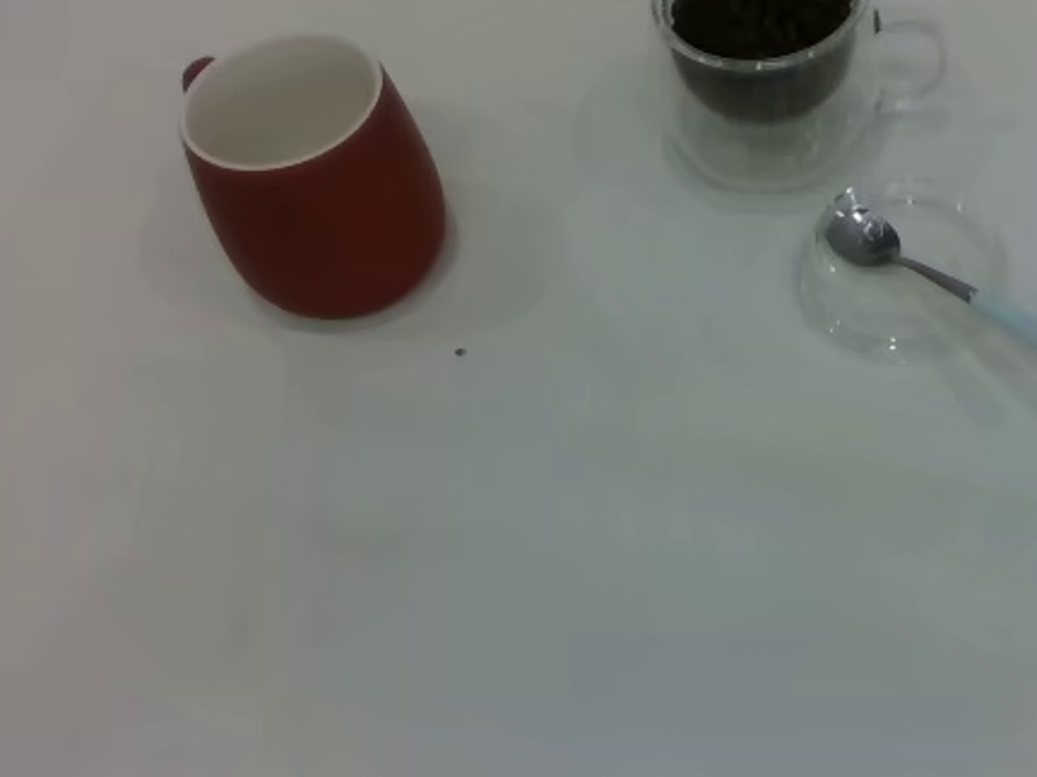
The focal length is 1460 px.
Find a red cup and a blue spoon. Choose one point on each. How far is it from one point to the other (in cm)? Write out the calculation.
Red cup: pixel (318, 193), depth: about 55.7 cm
Blue spoon: pixel (1028, 330), depth: about 57.1 cm
Offset in the image plane: about 27.6 cm
Depth offset = 57.1 - 55.7 = 1.4 cm
Distance = sqrt(offset in the image plane^2 + depth offset^2) = sqrt(27.6^2 + 1.4^2) = 27.6 cm
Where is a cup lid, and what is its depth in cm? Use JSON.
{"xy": [879, 316], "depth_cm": 58.4}
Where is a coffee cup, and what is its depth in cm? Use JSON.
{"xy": [773, 80], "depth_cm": 57.3}
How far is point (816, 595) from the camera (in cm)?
51.9
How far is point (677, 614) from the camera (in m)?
0.52
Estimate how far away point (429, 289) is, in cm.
61.2
